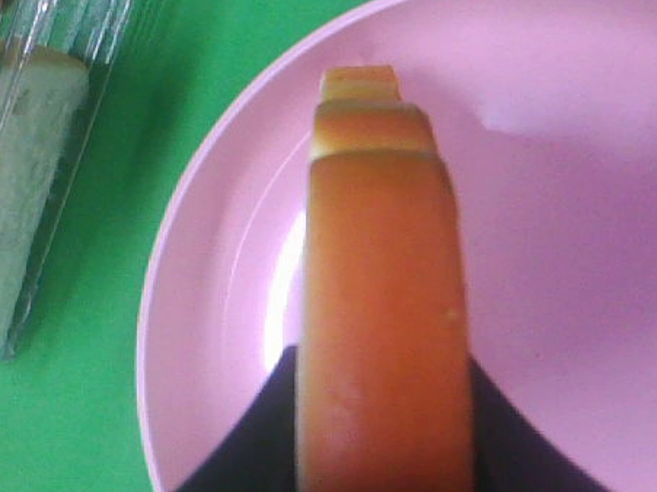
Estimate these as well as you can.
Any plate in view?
yes
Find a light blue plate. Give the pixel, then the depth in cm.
I don't see a light blue plate.
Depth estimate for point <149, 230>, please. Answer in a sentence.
The z-distance from the camera to point <149, 230> is 25.0 cm.
